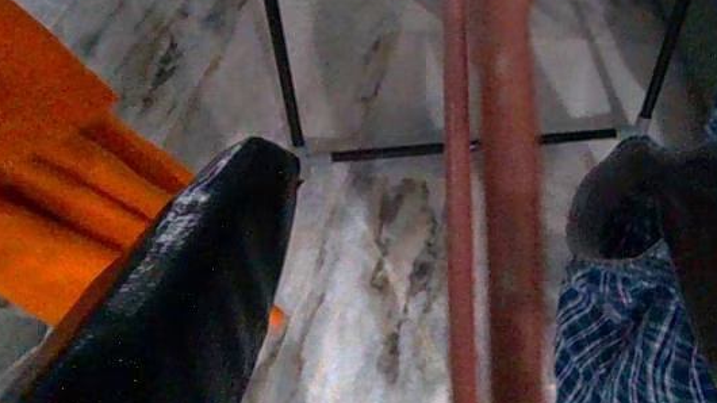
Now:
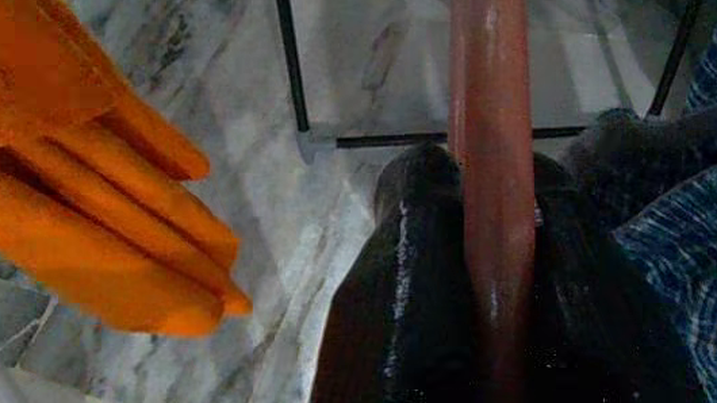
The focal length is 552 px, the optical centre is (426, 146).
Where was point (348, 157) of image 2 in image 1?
[344, 170]
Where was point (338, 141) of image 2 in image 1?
[334, 155]
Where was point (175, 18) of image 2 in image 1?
[165, 37]
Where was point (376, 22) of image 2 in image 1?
[367, 35]
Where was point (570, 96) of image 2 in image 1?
[561, 102]
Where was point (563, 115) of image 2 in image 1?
[556, 121]
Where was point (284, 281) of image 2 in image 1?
[285, 298]
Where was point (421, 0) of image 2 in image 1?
[410, 12]
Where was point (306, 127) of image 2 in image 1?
[301, 142]
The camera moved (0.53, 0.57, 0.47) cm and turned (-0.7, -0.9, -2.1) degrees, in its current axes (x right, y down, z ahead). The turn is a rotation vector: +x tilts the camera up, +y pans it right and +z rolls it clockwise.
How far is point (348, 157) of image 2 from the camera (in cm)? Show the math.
In image 1: (344, 170)
Lens distortion: small
Without the rotation = (344, 170) rotated by (0.7, 0.9, 2.1) degrees = (352, 160)
Parallax in x = 352 − 348 = 4 px, too small to triangulate
Depth ≈ 85.4 cm
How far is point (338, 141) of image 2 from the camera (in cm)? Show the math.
In image 1: (334, 155)
Lens distortion: small
Without the rotation = (334, 155) rotated by (0.7, 0.9, 2.1) degrees = (343, 145)
Parallax in x = 343 − 338 = 5 px, too small to triangulate
Depth ≈ 85.2 cm
